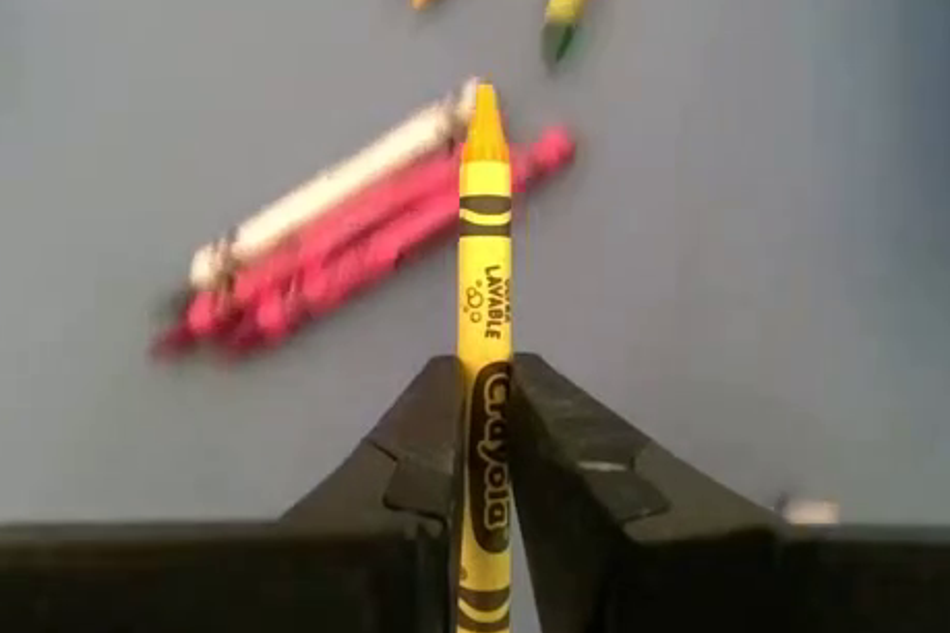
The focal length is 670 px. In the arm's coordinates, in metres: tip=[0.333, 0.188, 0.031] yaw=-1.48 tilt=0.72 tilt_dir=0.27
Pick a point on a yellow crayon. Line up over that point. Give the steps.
Yellow crayon: pixel (481, 265)
Where the gripper would land: (496, 423)
Gap right in the picture ≈ 0.000 m
Gap up in the picture ≈ 0.016 m
Picture right, in the arm's axes = (cos(yaw), sin(yaw)) = (cos(-1.48), sin(-1.48)) = (0.091, -0.996)
Picture up, in the arm's axes = (-sin(yaw), cos(yaw)) = (0.996, 0.091)
Move = gap right × picture right + gap up × picture up = 0.000 × (0.091, -0.996) + 0.016 × (0.996, 0.091) = (0.016, 0.001) m
Goal = tip + move = (0.333, 0.188) + (0.016, 0.001) = (0.349, 0.189) m
Length of the move = √(0.016² + 0.001²) = 0.016 m
Lined up before the move (within 0.02 m)? 0.016 < 0.02, so yes
